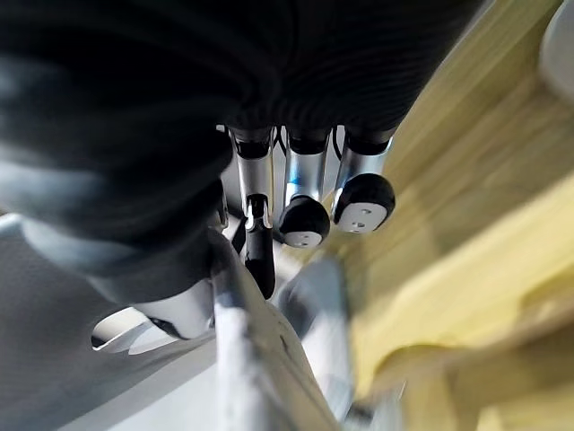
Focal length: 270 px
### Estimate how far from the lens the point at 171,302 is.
It's about 7.6 cm away.

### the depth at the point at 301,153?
Depth: 12.5 cm.

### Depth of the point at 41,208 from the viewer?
4.5 cm, roughly.

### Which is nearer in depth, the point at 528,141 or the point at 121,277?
The point at 121,277 is the nearer one.

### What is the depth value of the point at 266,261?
It's about 13.0 cm away.

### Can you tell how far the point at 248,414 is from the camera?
5.5 cm or so.

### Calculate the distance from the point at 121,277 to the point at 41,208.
Around 2.2 cm.

